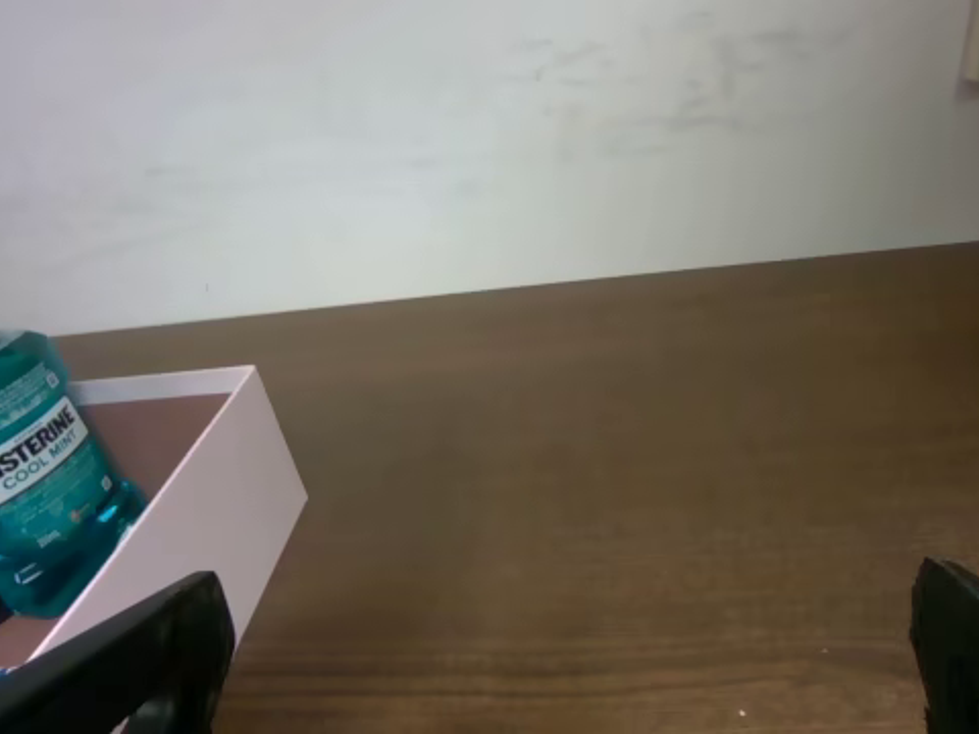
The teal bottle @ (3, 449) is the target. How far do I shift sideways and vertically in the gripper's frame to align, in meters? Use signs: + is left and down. +0.247, +0.087
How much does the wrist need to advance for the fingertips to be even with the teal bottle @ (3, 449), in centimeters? 18.0
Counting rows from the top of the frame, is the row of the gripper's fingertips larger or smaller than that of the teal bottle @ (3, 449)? larger
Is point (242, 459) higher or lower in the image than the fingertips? higher
